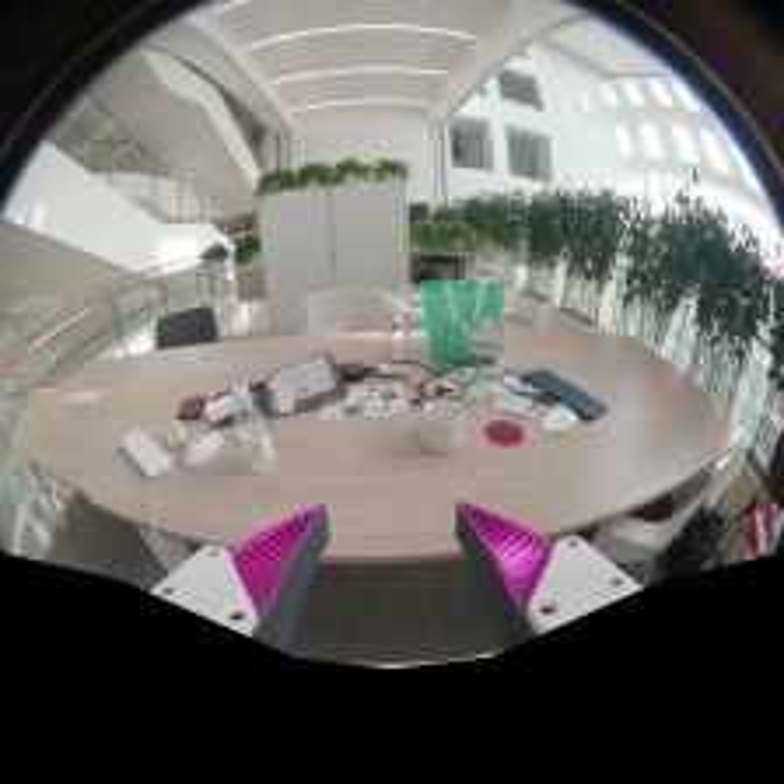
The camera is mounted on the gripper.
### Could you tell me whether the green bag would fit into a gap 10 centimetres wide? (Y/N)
N.

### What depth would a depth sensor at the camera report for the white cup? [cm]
56.3 centimetres.

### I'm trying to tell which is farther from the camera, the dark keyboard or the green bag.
The green bag.

